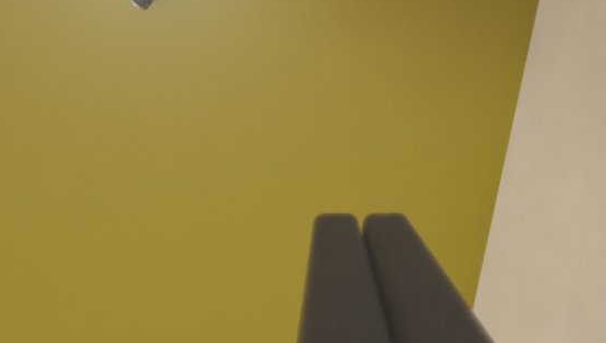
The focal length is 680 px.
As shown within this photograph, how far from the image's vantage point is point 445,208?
267 millimetres

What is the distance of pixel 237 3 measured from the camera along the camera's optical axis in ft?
0.743

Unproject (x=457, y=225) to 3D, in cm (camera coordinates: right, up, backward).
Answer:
(6.1, -2.1, -27.1)

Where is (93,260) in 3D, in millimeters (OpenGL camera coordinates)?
(-86, -37, -279)

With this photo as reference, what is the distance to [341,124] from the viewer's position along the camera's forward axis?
0.249m

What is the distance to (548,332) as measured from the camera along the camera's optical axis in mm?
210

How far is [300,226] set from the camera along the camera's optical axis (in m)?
0.271

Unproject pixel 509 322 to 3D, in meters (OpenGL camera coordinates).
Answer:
(0.073, -0.053, -0.245)

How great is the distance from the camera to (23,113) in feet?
0.808

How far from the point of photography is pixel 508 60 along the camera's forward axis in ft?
0.776

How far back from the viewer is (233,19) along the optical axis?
229 mm

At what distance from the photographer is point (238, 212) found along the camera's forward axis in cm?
26.8
